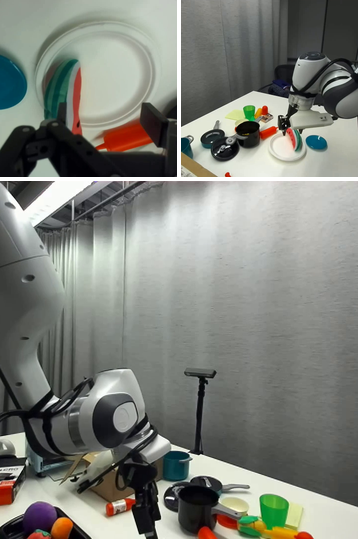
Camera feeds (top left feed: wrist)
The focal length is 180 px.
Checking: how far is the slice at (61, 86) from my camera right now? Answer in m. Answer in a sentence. The depth is 0.216 m.
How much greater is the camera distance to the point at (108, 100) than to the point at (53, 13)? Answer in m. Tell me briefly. Roughly 0.084 m farther from the camera.
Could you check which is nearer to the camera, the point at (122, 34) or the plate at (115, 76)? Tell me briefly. The point at (122, 34).
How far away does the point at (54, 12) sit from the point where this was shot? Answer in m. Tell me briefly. 0.213 m.
